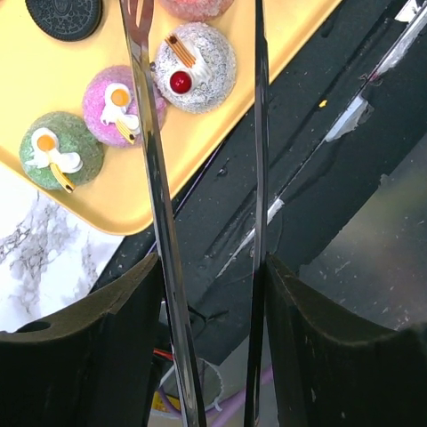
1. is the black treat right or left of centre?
left
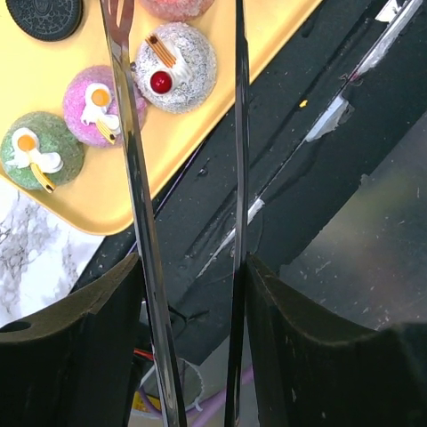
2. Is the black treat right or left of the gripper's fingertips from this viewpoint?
left
